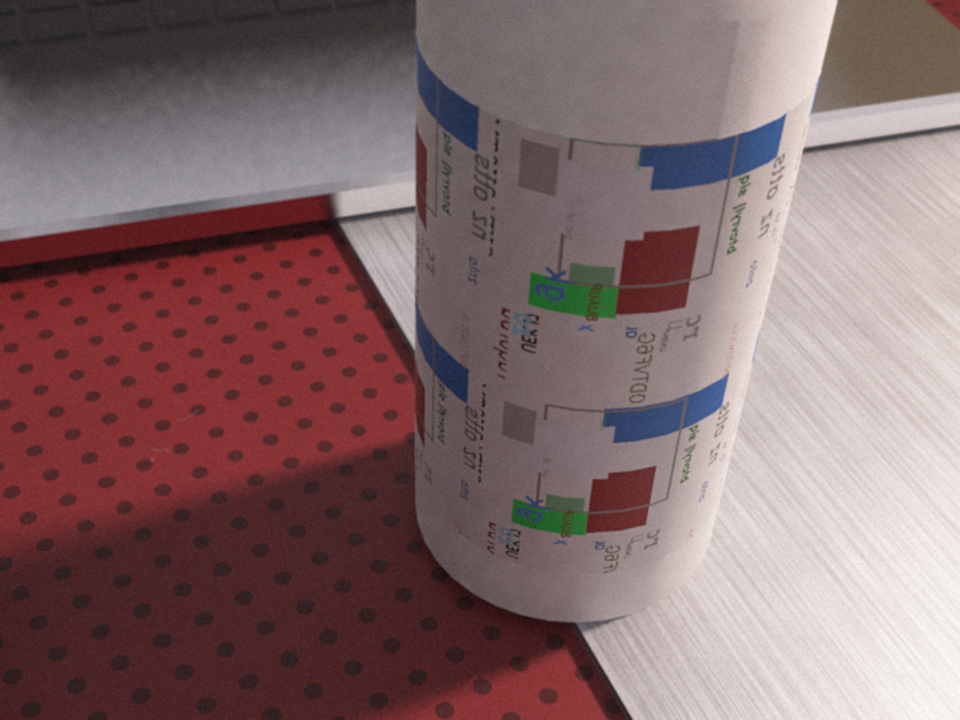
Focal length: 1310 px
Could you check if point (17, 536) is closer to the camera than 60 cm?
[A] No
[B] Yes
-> [B]
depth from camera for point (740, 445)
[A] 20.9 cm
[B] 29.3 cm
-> [B]
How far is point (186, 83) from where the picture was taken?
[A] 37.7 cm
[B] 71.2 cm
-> [A]
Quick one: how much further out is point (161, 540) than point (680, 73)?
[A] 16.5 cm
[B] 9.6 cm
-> [B]
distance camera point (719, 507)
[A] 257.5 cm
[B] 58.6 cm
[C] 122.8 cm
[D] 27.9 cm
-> [D]
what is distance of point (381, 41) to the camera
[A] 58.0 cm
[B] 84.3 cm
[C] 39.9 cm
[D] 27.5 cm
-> [C]
